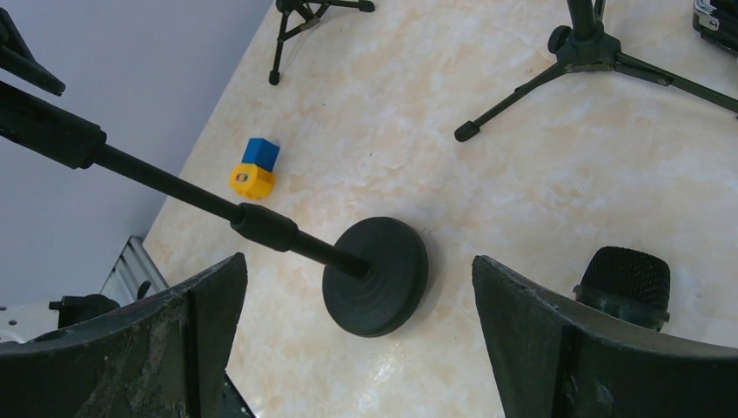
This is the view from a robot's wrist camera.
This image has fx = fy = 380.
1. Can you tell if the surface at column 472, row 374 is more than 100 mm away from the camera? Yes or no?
Yes.
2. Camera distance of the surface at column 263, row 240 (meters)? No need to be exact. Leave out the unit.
0.25
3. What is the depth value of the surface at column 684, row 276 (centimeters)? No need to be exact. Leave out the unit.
24
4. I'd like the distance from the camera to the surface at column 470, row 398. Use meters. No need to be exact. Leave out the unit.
0.29
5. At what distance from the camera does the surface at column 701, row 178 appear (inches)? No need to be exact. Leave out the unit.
10
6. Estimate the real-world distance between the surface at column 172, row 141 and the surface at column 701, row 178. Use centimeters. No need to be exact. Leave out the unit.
77
